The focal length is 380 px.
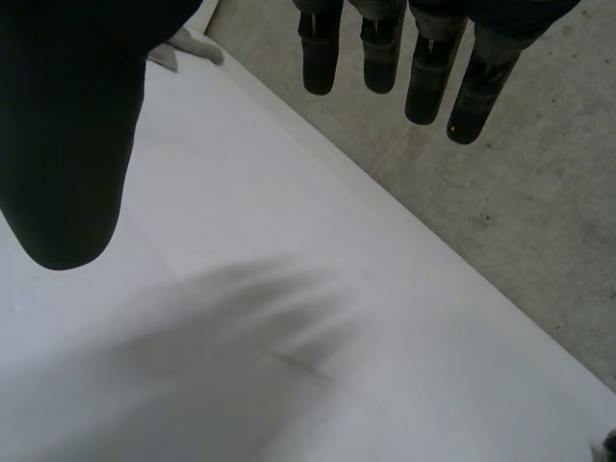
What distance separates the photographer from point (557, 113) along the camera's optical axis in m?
0.561

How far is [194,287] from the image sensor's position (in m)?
0.217

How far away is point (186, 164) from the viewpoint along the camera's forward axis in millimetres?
326

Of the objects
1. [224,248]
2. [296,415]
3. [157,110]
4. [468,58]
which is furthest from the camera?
[468,58]

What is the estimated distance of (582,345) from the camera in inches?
22.09

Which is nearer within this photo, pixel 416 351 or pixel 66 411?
pixel 66 411

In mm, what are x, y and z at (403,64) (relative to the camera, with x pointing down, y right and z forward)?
(-295, 178, 680)

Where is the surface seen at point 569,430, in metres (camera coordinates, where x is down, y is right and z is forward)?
(0.188, 0.245, 0.348)

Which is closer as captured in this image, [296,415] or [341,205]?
[296,415]

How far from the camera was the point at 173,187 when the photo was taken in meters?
0.287

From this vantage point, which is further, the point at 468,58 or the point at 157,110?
the point at 468,58

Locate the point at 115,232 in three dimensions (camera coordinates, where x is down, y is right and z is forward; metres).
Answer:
(0.003, -0.107, 0.213)

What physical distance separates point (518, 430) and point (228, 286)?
255 millimetres

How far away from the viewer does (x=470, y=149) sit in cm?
63.1

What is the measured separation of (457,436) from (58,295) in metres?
0.248

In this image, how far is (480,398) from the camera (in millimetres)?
301

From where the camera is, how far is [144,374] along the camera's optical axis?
0.521 ft

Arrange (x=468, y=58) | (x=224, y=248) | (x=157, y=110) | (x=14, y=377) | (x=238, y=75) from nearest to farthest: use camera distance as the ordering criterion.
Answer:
(x=14, y=377), (x=224, y=248), (x=157, y=110), (x=468, y=58), (x=238, y=75)

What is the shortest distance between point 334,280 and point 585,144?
0.476 m

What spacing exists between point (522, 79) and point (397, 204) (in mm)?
272

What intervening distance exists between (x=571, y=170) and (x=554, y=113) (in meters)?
0.090

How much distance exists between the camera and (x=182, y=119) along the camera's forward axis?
39.9 cm

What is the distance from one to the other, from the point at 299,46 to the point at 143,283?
0.735 metres
